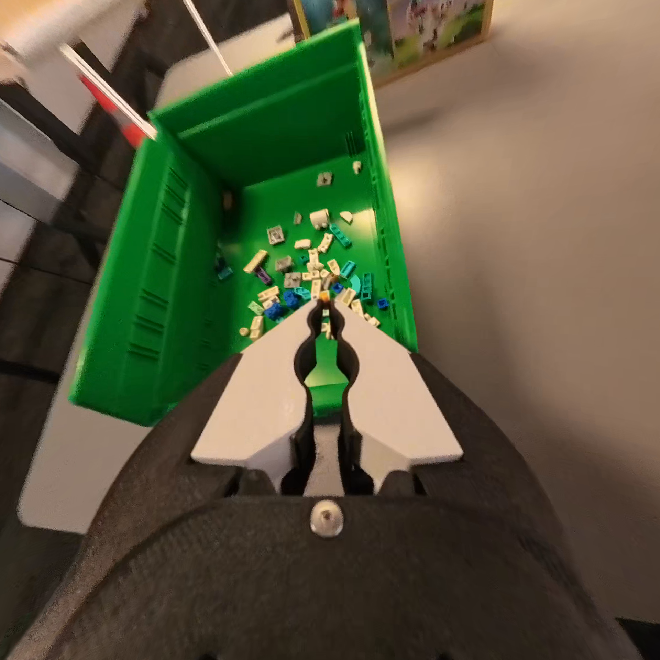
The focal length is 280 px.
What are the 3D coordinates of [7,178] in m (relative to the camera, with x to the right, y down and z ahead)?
(-2.051, -0.963, 1.761)

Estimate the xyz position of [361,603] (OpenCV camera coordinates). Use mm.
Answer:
(5, 40, 41)

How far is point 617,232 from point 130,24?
4.646 m

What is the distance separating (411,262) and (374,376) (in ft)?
0.614

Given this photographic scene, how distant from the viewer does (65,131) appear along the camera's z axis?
110.2 cm

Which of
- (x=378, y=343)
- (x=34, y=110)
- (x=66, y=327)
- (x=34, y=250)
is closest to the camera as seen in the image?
(x=378, y=343)

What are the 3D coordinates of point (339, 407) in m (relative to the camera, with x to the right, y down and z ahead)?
(0.006, 0.048, 0.174)

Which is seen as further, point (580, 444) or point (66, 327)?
point (66, 327)

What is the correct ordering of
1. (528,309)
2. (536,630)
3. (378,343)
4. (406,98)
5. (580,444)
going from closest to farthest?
1. (536,630)
2. (378,343)
3. (580,444)
4. (528,309)
5. (406,98)

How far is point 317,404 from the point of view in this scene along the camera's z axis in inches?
6.91

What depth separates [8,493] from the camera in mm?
1343

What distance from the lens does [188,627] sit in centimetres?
3.9

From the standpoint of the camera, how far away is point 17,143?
182.4cm

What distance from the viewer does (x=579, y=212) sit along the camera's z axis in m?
0.218

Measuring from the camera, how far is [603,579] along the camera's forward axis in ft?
0.491

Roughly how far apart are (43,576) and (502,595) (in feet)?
6.194

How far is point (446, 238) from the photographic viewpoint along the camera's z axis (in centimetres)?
24.5

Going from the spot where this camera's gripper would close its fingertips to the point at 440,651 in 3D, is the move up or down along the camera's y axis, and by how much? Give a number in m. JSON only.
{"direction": "down", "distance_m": 0.058}

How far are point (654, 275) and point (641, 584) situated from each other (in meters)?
0.186

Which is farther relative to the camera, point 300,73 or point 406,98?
point 406,98

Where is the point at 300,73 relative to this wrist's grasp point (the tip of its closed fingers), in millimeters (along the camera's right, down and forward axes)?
(-26, -213, 94)

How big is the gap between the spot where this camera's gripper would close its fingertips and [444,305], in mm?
119

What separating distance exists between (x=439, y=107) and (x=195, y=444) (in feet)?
1.264

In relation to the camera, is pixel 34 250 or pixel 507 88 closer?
pixel 507 88

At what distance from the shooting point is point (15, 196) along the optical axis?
6.149ft

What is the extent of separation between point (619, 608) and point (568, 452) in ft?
0.244

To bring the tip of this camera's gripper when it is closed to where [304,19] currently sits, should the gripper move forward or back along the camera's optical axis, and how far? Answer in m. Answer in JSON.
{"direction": "forward", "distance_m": 0.125}
